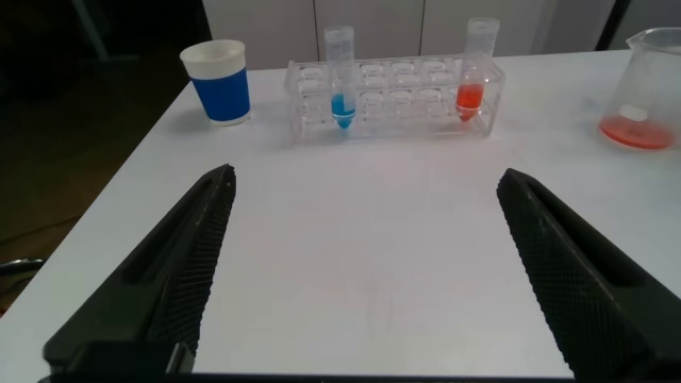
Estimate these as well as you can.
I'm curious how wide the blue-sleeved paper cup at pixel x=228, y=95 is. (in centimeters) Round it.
6 cm

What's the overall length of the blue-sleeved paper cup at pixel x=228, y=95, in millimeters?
106 mm

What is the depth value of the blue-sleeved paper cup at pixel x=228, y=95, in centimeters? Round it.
43 cm

